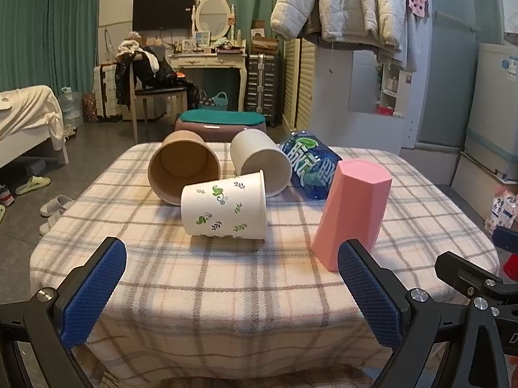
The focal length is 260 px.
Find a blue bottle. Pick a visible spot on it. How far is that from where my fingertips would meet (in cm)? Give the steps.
Where the fingertips would meet: at (230, 233), depth ≈ 13.1 cm
Blue bottle: at (310, 164), depth ≈ 31.5 cm
Forward = object depth − fingertip depth = 31.5 − 13.1 = 18.4 cm
Right of the fingertips ≈ 10.0 cm
Down from the fingertips ≈ -3.7 cm
Straight-line distance = √(forward² + right² + down²) = √(18.4² + 10.0² + (-3.7)²) = 21.3 cm
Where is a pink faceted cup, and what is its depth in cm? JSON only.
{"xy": [352, 211], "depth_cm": 19.8}
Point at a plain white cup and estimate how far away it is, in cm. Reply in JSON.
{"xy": [262, 160], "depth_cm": 33.0}
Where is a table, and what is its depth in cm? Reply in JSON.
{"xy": [199, 282], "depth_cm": 20.9}
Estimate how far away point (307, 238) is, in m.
0.268
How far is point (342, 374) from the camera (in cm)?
23.9
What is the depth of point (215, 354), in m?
0.192
